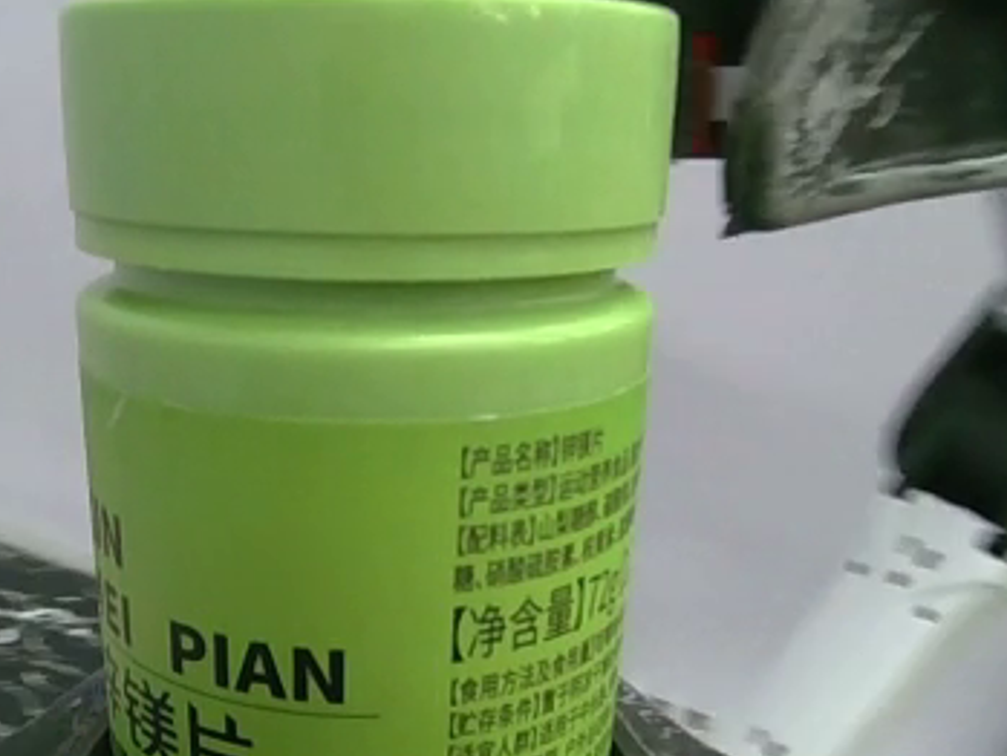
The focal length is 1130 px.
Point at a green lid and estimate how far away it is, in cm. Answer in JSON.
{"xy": [264, 131], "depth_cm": 7.2}
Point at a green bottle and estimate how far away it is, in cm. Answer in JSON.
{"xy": [365, 203], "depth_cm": 7.3}
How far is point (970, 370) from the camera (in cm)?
47.0
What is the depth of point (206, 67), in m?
0.073
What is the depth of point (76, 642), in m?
0.789
